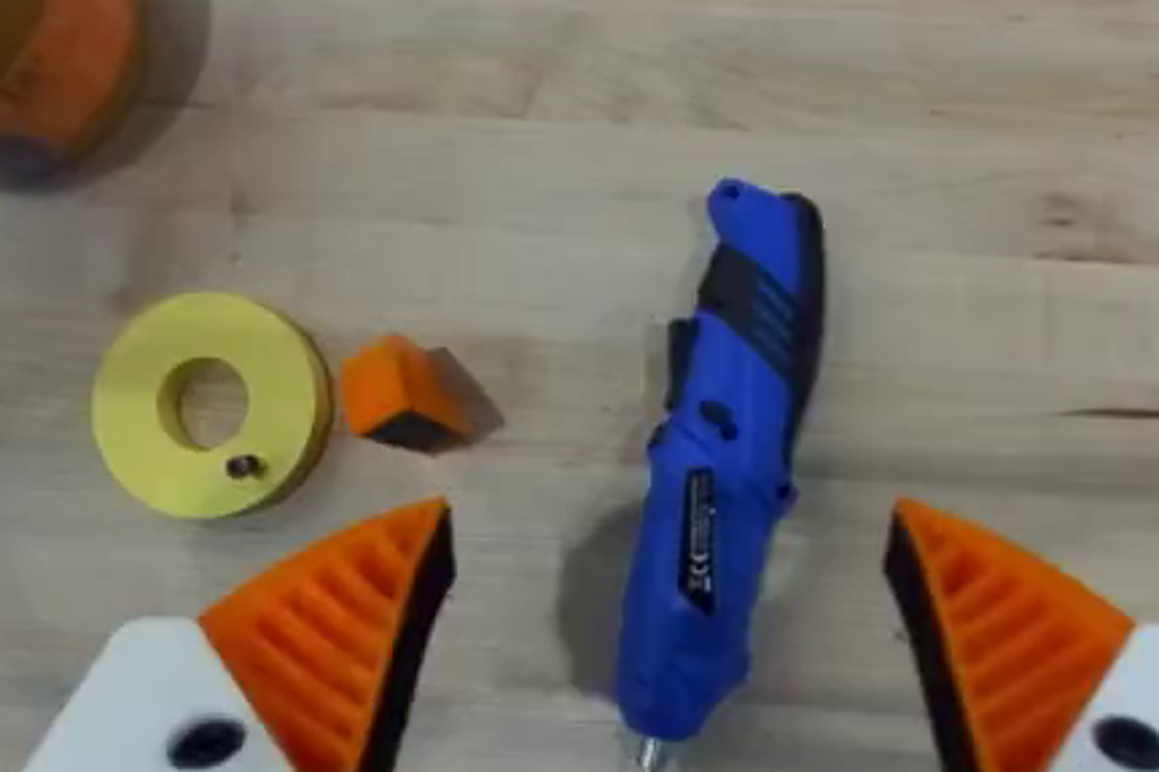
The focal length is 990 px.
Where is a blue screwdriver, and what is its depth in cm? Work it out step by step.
Position in the image: (716, 477)
Edge pixels: (672, 739), (771, 192)
Size in the image = sqrt((771 - 672)^2 + (739 - 192)^2) = 556 px
Real size: about 20.0 cm
Distance from the camera = focal length * real size / size in the image = 990 * 20.0 / 556 = 35.6 cm
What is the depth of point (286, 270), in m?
0.401
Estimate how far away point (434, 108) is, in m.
0.401
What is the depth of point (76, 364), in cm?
40.3
